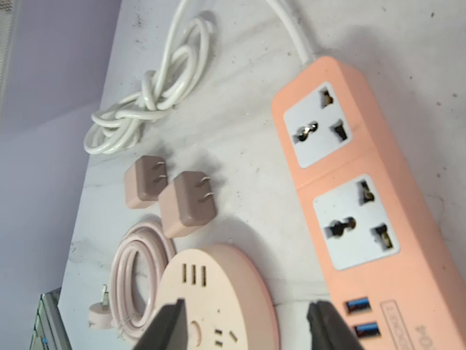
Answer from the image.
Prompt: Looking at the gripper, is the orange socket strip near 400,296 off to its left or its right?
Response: Right.

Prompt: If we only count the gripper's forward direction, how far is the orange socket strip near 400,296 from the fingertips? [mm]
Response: 29 millimeters.

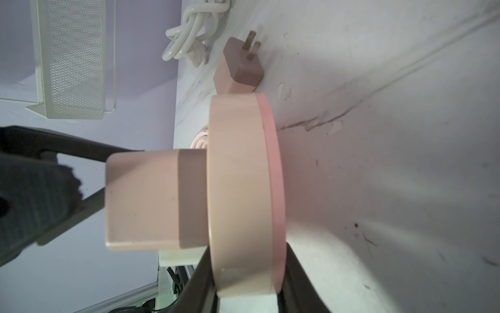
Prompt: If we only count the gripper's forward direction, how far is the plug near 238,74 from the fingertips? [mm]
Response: 96 millimeters.

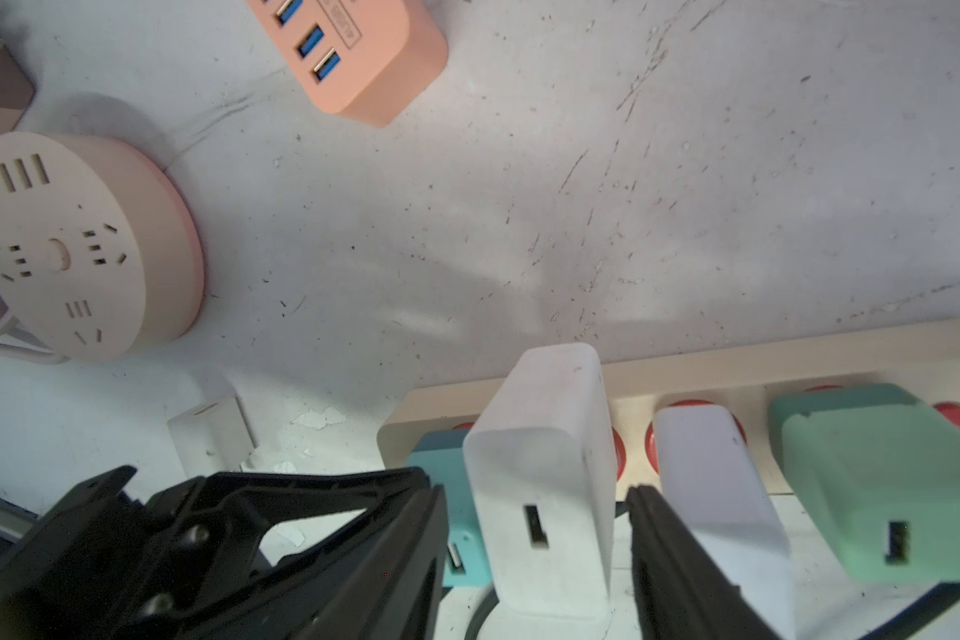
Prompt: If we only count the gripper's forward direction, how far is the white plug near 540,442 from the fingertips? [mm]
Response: 9 millimeters.

